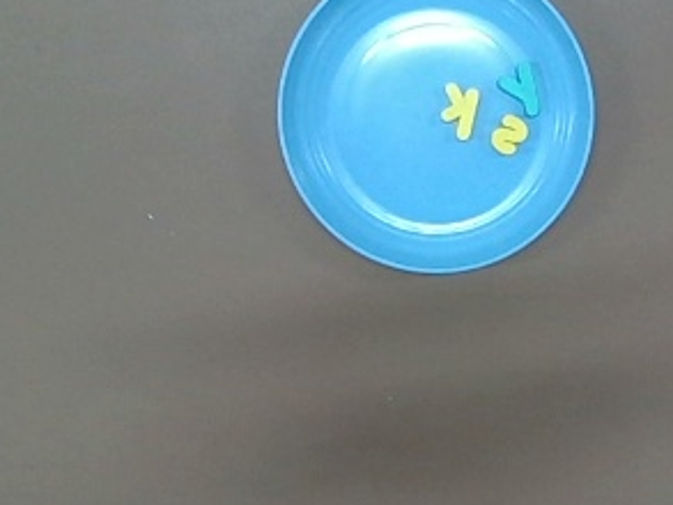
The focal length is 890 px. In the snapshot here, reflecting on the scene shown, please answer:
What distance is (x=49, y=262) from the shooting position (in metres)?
0.62

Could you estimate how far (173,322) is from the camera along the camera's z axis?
0.62 metres

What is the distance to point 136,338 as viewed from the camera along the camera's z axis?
0.63 metres

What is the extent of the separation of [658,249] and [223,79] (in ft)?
1.00

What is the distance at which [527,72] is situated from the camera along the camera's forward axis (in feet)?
1.82

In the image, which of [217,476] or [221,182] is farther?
[217,476]

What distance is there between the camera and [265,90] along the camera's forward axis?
585 millimetres

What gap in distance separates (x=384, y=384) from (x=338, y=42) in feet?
0.75

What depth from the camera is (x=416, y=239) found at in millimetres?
579

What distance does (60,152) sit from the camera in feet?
1.99

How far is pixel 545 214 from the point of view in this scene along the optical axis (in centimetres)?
56.2

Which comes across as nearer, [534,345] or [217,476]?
[534,345]

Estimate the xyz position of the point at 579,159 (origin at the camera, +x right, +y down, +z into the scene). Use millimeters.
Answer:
(155, -59, 553)

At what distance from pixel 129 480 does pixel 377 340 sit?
0.669ft

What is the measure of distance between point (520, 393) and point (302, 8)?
0.29 metres

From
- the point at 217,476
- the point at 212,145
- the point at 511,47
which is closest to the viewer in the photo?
the point at 511,47

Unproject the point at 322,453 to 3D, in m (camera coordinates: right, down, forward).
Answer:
(-0.008, 0.141, 0.628)

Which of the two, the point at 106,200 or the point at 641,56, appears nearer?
the point at 641,56

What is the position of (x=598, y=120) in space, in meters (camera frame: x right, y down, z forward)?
(0.171, -0.086, 0.566)

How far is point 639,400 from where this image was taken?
23.52 inches

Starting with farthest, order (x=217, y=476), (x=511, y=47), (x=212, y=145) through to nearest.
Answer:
(x=217, y=476)
(x=212, y=145)
(x=511, y=47)

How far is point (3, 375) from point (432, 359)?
11.56 inches

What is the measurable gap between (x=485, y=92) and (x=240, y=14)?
162 millimetres
